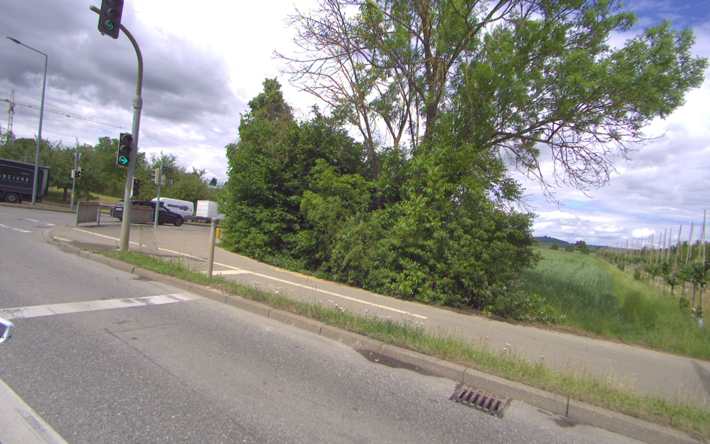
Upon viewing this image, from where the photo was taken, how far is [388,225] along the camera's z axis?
12251mm

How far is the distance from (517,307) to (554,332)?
1.32 metres

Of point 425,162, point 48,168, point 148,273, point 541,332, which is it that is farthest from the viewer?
point 48,168

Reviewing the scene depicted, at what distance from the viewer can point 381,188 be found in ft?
38.7

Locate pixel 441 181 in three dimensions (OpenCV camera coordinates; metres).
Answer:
(2.42, -1.39, 10.40)

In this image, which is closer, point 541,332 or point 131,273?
point 131,273

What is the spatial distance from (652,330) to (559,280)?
8.36 metres

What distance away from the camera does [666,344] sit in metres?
8.90

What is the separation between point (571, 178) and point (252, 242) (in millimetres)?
10295

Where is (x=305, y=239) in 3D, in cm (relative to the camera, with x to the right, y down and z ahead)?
(-167, 25, 1186)

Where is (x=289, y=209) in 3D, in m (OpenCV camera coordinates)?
(-2.55, -0.82, 13.93)

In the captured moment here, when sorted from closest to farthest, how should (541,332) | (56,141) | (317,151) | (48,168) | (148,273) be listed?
(148,273)
(541,332)
(317,151)
(48,168)
(56,141)

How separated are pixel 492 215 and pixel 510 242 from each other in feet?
3.32

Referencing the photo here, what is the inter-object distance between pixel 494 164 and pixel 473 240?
3.24m

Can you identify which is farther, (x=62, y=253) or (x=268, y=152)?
(x=268, y=152)

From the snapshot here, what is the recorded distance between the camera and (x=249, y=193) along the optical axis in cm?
1440

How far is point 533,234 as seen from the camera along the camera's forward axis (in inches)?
421

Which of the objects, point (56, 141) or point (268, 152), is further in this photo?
point (56, 141)

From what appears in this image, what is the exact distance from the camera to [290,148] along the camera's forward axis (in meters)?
13.8

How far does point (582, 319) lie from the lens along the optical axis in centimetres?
1002

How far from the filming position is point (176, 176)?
46.3m

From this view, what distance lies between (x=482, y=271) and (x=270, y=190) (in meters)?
8.20

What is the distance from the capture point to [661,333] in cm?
968
